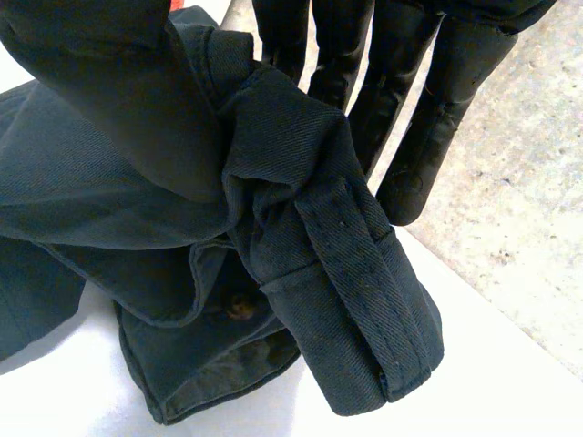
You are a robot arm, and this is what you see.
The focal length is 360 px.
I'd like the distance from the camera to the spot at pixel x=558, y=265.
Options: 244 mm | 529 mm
529 mm
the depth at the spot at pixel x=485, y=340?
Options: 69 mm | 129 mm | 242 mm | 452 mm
452 mm
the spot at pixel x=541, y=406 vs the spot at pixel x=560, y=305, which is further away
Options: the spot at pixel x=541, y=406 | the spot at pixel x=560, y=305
the spot at pixel x=560, y=305
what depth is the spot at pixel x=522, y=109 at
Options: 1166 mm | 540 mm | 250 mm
540 mm
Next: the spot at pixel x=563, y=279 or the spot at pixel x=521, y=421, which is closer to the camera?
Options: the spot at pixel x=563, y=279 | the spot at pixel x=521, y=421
the spot at pixel x=521, y=421
